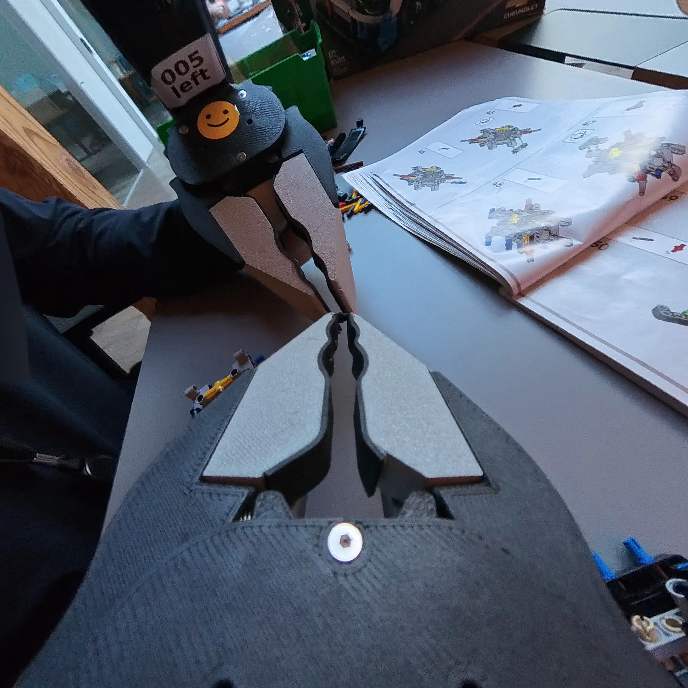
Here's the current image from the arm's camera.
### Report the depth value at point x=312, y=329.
Approximately 11.8 centimeters.

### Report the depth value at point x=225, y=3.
Approximately 281.8 centimeters.

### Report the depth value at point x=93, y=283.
Approximately 34.7 centimeters.

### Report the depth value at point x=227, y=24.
Approximately 215.0 centimeters.

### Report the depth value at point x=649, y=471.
Approximately 13.3 centimeters.

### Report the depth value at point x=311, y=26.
Approximately 51.6 centimeters.

